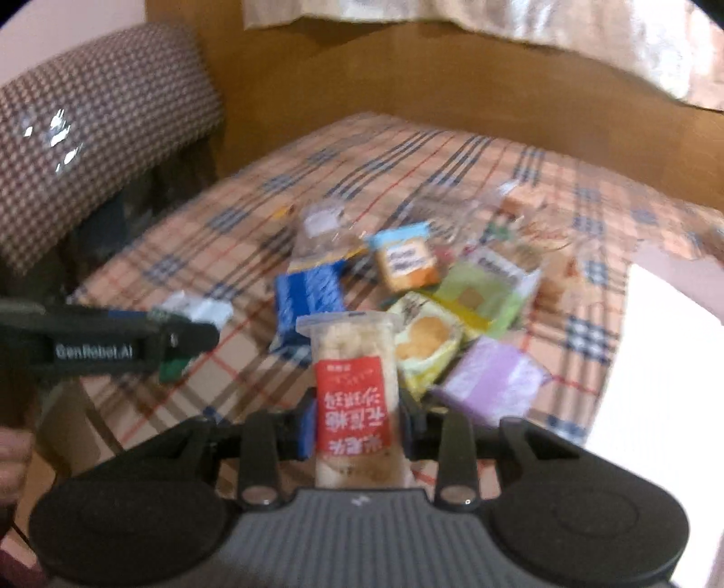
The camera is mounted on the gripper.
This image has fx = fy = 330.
Is the point at (316, 286) further back in the scene than the point at (186, 435)? Return a boolean.
True
Find the distance between the point at (521, 232) and the camera. (in millimeters) Roughly is fine.
The point at (521, 232) sits about 244mm away.
How far into the scene is the point at (484, 514), counting from the camera? (in millimeters) Roughly is fine.
Its depth is about 51mm.
What is the distance between the point at (316, 286) and the point at (186, 435), measured point to point? (in millimeters) Roughly is fine.
172mm
What's the distance to the point at (633, 243) from the camera position? (in millimeters) Roughly is fine.
Roughly 306mm from the viewpoint.
